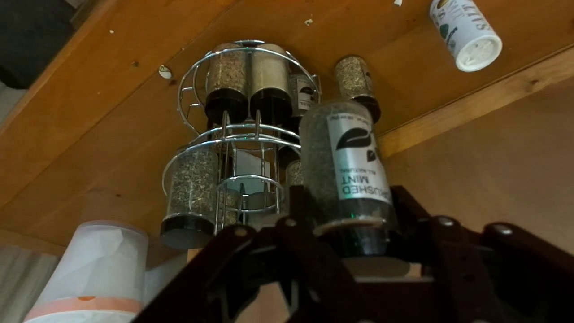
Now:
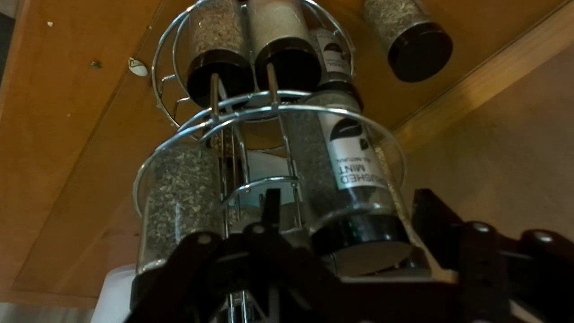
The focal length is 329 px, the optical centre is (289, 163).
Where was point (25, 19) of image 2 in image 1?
[94, 24]
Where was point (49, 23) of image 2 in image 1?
[111, 31]
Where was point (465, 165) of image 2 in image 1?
hidden
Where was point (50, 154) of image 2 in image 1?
[72, 117]
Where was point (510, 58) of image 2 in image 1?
[428, 122]
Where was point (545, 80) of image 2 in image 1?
[445, 143]
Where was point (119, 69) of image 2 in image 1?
[150, 70]
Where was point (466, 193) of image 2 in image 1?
hidden
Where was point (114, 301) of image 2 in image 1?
[84, 249]
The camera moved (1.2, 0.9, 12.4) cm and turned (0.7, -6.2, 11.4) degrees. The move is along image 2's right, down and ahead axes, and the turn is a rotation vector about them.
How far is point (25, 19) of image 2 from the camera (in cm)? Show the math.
Same point in image 1: (94, 24)
Lens distortion: small
Without the rotation = (94, 24) rotated by (-0.7, 6.2, -11.4) degrees = (119, 72)
Parallax in x = 119 - 25 = 94 px
Pixels from centre = 119 - 289 = -170 px
Depth = (focal length * move right - pixels from centre * move ahead) / parallax = (329 * 1.2 - (-170) * 12.4) / 94 = (394.8 - (-2108)) / 94 = 2502.8 / 94 = 26.6 cm
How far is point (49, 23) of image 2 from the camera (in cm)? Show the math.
Same point in image 1: (111, 31)
Lens distortion: small
Without the rotation = (111, 31) rotated by (-0.7, 6.2, -11.4) degrees = (135, 75)
Parallax in x = 135 - 49 = 86 px
Pixels from centre = 135 - 289 = -154 px
Depth = (focal length * move right - pixels from centre * move ahead) / parallax = (329 * 1.2 - (-154) * 12.4) / 86 = (394.8 - (-1909.6)) / 86 = 2304.4 / 86 = 26.8 cm
